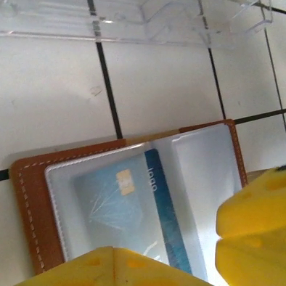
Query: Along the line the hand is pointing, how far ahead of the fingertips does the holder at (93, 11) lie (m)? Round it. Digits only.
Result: 0.09
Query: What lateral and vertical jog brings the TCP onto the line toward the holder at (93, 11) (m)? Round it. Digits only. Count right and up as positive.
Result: [-0.01, +0.07]
